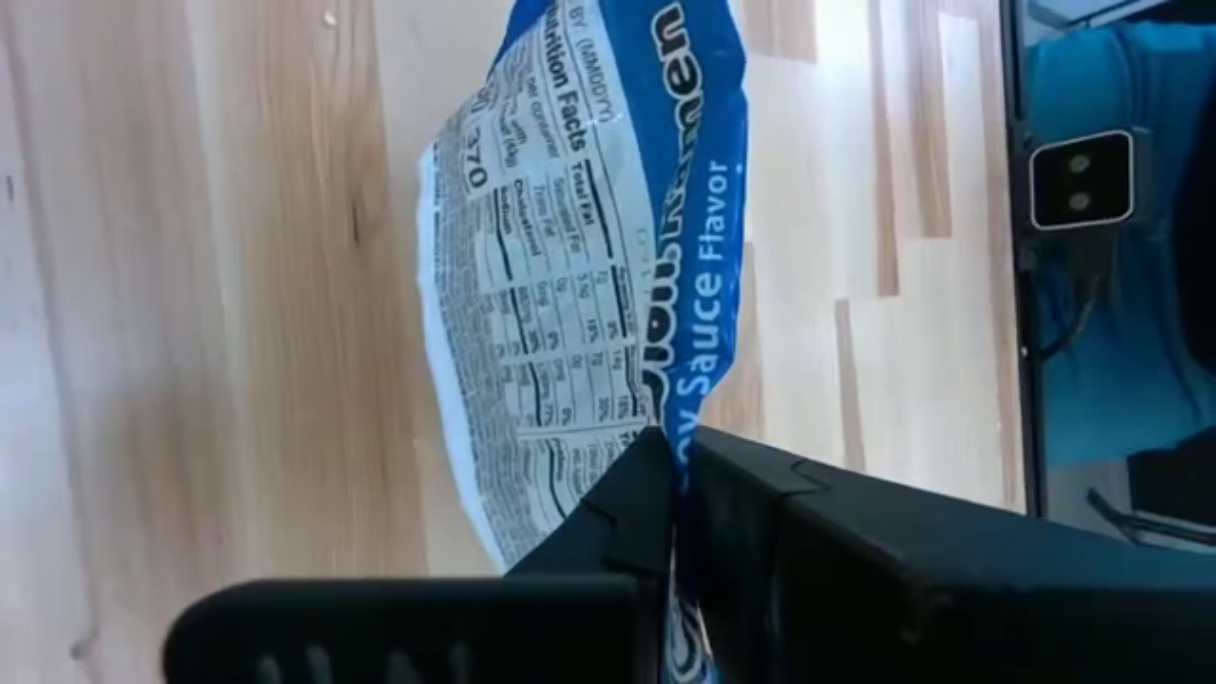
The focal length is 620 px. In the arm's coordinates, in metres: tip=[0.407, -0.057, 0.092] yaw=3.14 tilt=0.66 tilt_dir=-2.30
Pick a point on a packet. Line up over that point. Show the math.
Packet: at (584, 162)
Going straight down, the gripper lands at: (670, 455)
Error right in the picture ≈ -0.014 m
Error up in the picture ≈ 0.055 m
Picture right, in the arm's axes = (cos(yaw), sin(yaw)) = (cos(3.14), sin(3.14)) = (-1.000, 0.002)
Picture up, in the arm's axes = (-sin(yaw), cos(yaw)) = (-0.002, -1.000)
Move = error right · picture right + error up · picture up = -0.014 · (-1.000, 0.002) + 0.055 · (-0.002, -1.000) = (0.014, -0.055) m
Target = tip + move = (0.407, -0.057) + (0.014, -0.055) = (0.421, -0.112) m
Distance to move = √(0.014² + (-0.055)²) = 0.057 m
Already lined up (within 0.02 m)? 0.057 ≥ 0.02, so no
